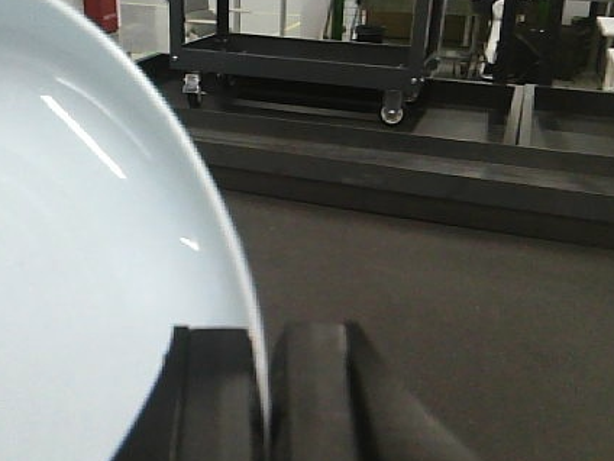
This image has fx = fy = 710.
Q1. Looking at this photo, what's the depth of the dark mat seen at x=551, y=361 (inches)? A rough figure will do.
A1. 30

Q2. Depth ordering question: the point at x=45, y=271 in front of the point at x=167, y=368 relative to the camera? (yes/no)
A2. no

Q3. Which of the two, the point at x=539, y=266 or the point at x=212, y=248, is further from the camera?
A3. point at x=539, y=266

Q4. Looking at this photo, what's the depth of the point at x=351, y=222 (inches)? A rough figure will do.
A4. 40

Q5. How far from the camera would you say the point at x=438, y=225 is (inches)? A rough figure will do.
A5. 40

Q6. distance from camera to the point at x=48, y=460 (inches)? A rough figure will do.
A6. 6

